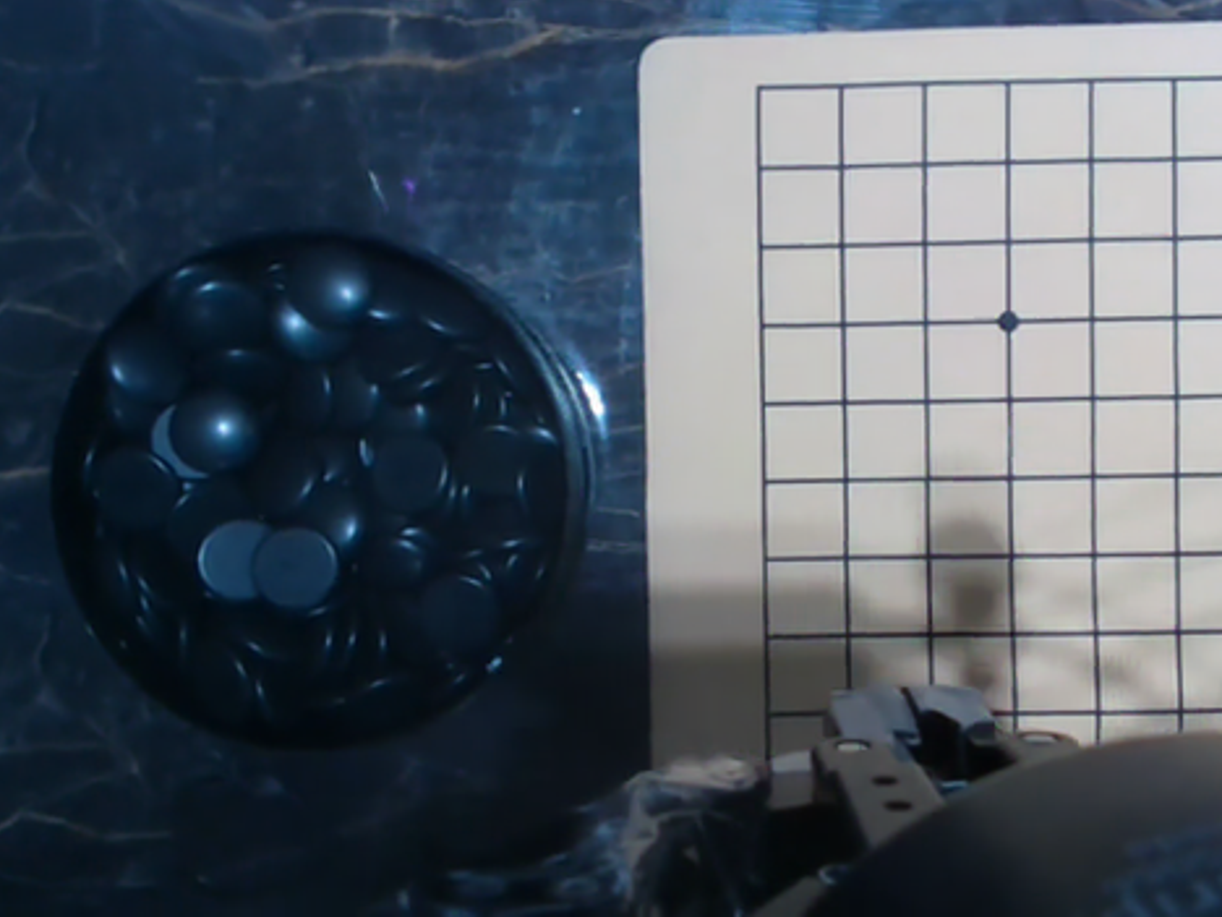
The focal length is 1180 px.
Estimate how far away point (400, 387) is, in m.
0.298
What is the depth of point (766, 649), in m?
0.343
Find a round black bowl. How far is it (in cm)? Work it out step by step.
Location: (552, 406)
Opposite edges: (157, 699), (461, 275)
Size in pixels = sqrt((461 - 157)^2 + (699 - 275)^2) = 522 px
Real size ≈ 13.0 cm
Depth = focal length * real size / size in pixels = 1180 * 13.0 / 522 = 29.4 cm
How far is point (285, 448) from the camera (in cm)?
29.7
